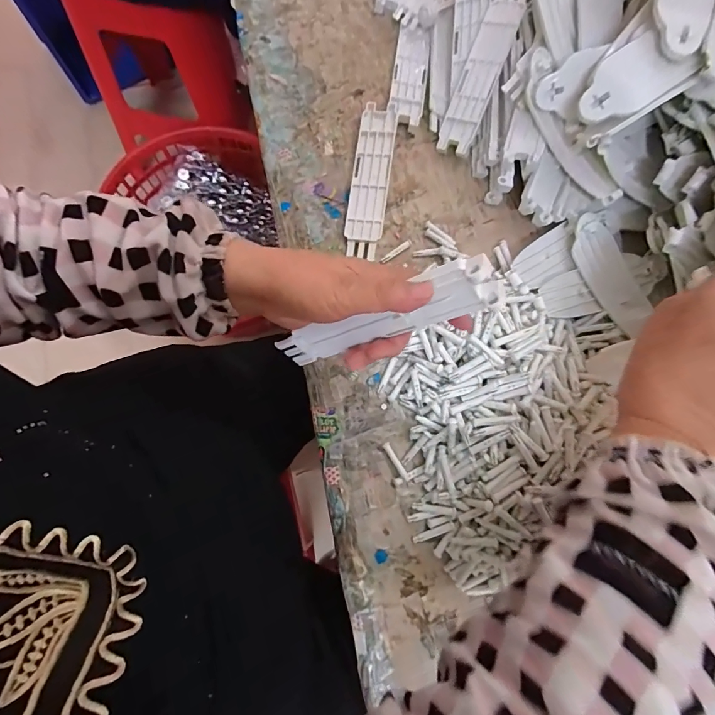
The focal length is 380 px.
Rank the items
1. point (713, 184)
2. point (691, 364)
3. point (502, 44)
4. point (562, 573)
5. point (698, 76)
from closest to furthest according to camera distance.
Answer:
point (562, 573) < point (691, 364) < point (698, 76) < point (713, 184) < point (502, 44)

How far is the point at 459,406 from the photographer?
34.7 cm

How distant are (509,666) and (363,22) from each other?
26.20 inches

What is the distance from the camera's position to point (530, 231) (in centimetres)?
44.0

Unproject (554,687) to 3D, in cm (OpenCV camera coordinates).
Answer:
(8.4, 14.0, 16.2)

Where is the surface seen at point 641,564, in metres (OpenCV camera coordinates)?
(0.144, 0.105, 0.192)

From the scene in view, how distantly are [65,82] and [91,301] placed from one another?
166.1cm

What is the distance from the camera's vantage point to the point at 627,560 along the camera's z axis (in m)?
0.195

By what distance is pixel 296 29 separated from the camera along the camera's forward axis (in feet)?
1.561

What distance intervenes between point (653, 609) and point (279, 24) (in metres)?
0.657

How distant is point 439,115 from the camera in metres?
0.443

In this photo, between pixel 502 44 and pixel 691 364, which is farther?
pixel 502 44

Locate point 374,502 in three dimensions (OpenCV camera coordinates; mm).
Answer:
(16, 134, 351)

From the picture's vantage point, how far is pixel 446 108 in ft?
1.441

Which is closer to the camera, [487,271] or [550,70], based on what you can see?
[487,271]

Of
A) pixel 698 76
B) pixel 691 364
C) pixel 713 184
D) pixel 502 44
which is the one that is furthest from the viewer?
pixel 502 44

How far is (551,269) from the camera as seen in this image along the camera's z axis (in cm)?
40.9

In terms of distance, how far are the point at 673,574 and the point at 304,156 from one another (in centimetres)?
46.6

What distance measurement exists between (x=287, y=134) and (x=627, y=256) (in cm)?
40.6

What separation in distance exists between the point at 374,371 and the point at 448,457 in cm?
10.8

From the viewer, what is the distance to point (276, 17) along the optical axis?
0.478 meters

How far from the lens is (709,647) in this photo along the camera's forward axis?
0.175 metres

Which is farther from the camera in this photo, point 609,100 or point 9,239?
point 609,100
